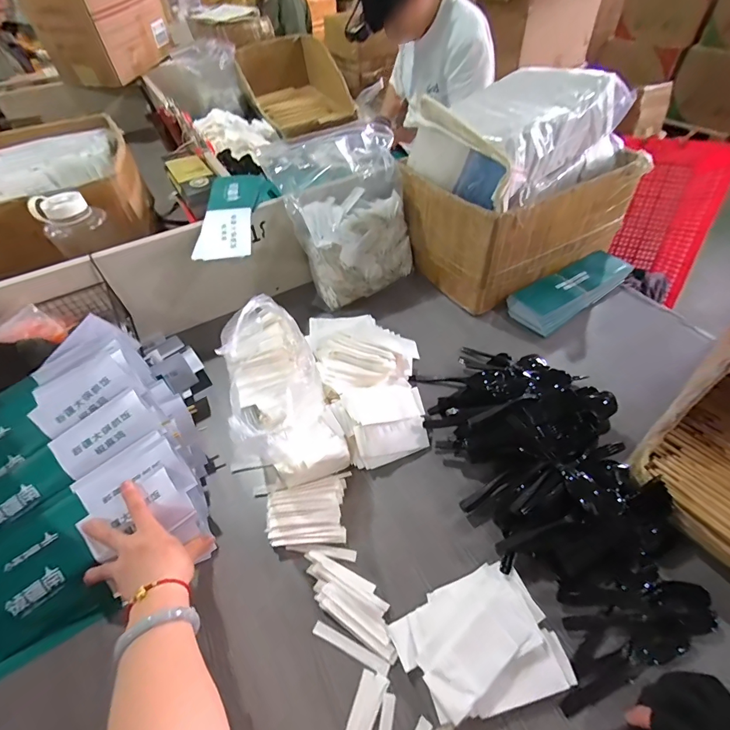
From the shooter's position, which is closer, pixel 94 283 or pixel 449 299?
pixel 94 283

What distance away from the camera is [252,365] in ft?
1.916

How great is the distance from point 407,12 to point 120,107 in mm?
1199

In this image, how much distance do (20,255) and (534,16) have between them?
7.136 ft

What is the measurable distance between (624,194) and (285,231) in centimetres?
67.3

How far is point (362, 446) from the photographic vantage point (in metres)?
0.554

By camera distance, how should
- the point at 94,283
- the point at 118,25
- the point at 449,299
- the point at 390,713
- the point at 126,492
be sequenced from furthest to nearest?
the point at 118,25 > the point at 449,299 > the point at 94,283 > the point at 126,492 > the point at 390,713

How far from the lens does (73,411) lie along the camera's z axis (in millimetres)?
497

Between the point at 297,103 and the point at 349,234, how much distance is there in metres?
1.325

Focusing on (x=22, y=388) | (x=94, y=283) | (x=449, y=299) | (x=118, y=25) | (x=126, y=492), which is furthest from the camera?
(x=118, y=25)

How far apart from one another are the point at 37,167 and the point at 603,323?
1216 mm

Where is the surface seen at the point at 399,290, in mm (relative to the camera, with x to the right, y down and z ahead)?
(78, -169, 876)

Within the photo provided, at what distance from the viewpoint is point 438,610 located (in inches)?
17.05

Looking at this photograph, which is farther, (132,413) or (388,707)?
(132,413)

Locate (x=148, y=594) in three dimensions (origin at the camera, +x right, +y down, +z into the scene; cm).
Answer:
(-20.9, 22.1, 37.0)

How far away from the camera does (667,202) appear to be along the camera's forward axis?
135.6 cm

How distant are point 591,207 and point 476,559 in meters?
0.664

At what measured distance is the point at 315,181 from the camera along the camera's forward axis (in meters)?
0.763

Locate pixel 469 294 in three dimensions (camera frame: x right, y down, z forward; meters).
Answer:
(0.204, -0.137, 0.749)

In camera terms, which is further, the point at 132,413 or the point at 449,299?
the point at 449,299

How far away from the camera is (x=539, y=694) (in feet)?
1.261

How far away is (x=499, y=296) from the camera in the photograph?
2.519 ft

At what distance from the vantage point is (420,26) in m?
1.152
